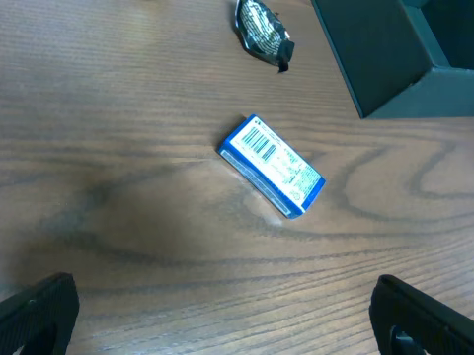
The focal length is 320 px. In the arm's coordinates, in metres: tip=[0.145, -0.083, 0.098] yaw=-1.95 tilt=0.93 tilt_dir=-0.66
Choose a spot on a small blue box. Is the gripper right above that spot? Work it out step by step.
Small blue box: pixel (255, 151)
Where the gripper would land: (154, 306)
Gap right in the picture ≈ 0.059 m
Gap up in the picture ≈ 0.104 m
Picture right, in the arm's axes = (cos(yaw), sin(yaw)) = (cos(-1.95), sin(-1.95)) = (-0.370, -0.929)
Picture up, in the arm's axes = (-sin(yaw), cos(yaw)) = (0.929, -0.370)
Move = gap right · picture right + gap up · picture up = 0.059 · (-0.370, -0.929) + 0.104 · (0.929, -0.370) = (0.075, -0.093) m
Target = tip + move = (0.145, -0.083) + (0.075, -0.093) = (0.220, -0.176) m
Distance to move = √(0.075² + (-0.093)²) = 0.119 m
Lined up (within 0.02 m)? 0.119 ≥ 0.02, so no
